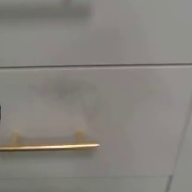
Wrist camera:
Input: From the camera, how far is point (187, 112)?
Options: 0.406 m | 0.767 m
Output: 0.406 m
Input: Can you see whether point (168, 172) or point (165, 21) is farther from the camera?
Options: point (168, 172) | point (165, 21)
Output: point (168, 172)
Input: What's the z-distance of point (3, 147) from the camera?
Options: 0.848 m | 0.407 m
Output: 0.407 m
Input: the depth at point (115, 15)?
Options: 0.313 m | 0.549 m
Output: 0.313 m
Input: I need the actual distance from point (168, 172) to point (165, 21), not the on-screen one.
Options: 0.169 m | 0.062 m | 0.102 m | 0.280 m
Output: 0.280 m
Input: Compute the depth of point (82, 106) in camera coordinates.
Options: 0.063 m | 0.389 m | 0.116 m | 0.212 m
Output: 0.389 m
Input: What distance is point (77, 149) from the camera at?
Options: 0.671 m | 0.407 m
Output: 0.407 m
